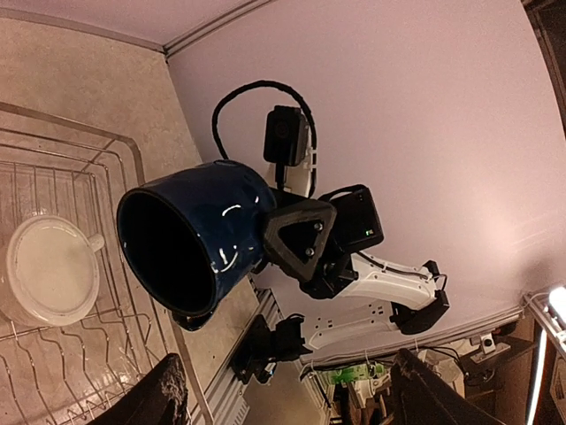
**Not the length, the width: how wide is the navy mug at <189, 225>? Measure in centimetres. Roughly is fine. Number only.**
11

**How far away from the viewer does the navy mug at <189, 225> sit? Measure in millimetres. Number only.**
157

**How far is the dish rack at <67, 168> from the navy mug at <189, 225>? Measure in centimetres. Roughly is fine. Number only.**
34

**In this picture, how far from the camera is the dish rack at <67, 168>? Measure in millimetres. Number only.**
370

